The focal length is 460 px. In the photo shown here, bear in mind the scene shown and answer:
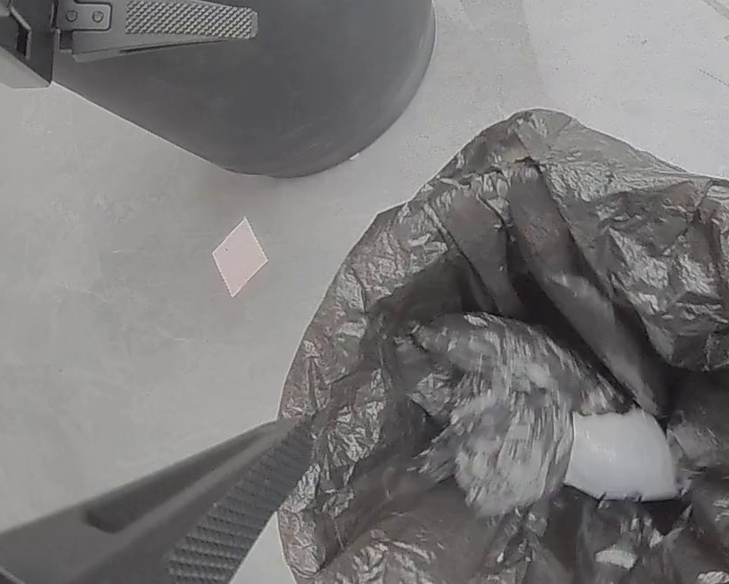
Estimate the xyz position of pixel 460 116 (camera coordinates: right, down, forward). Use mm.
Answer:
(83, -160, 394)

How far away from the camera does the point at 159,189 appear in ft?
1.987

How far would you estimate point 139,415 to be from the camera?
0.591 m

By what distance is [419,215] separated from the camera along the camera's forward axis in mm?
163

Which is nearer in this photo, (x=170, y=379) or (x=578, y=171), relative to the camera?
(x=578, y=171)

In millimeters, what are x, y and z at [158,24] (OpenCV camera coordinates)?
(-82, -92, 152)

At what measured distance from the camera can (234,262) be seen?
51.8cm

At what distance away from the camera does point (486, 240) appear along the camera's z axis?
156 mm

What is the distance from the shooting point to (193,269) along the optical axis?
553mm

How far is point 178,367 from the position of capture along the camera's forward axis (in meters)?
0.555

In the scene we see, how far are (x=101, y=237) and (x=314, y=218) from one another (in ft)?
1.308

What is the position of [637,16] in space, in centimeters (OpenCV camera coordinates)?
(23.7, -24.7, 31.0)

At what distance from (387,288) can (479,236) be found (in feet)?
0.126

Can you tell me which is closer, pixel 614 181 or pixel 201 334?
pixel 614 181

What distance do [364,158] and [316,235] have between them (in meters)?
0.089

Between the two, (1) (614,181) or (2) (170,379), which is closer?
(1) (614,181)

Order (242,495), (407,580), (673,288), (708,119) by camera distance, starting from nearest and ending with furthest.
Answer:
(242,495) → (673,288) → (407,580) → (708,119)

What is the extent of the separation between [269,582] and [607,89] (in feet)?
1.942

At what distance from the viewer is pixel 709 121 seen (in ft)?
0.915

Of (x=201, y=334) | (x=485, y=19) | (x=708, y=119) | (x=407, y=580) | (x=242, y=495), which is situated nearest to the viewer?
(x=242, y=495)

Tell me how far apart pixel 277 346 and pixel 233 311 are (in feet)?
0.230

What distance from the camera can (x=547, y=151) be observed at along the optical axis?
0.461 feet

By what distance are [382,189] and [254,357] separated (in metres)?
0.218
